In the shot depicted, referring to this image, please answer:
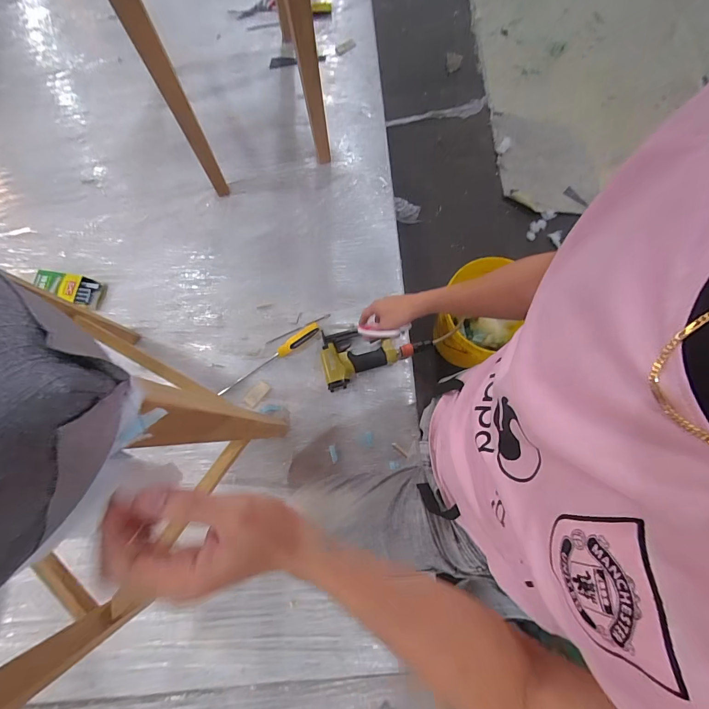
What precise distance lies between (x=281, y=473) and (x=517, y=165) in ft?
5.633

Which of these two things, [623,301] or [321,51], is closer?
[623,301]

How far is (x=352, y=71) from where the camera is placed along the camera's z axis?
1.061 m

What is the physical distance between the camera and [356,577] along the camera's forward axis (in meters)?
0.295

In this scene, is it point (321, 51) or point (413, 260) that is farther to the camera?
point (413, 260)

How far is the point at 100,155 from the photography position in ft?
3.174

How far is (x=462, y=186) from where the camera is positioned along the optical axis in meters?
1.654

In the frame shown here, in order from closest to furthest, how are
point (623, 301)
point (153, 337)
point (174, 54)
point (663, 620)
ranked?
point (663, 620) → point (623, 301) → point (153, 337) → point (174, 54)

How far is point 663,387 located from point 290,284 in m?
0.810

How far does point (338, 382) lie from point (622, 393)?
25.25 inches

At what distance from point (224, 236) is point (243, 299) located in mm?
174

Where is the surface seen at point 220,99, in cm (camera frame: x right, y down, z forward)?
(-38.3, -72.9, 105.3)

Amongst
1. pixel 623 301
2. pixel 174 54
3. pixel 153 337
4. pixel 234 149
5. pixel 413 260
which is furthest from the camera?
pixel 413 260

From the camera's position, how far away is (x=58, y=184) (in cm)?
97.5

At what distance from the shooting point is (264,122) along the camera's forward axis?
101.9 cm

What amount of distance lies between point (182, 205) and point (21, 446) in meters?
0.937

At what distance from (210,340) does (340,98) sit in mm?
768

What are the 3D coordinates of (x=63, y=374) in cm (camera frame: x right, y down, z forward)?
(-14.8, 1.0, 18.7)

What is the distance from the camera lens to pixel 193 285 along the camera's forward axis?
90.4cm

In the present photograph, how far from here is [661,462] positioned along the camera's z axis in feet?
0.566

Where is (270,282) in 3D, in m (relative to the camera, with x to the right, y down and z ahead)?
(-0.207, -0.178, 0.909)

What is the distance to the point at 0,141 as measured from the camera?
103.4 centimetres

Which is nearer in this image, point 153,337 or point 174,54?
point 153,337
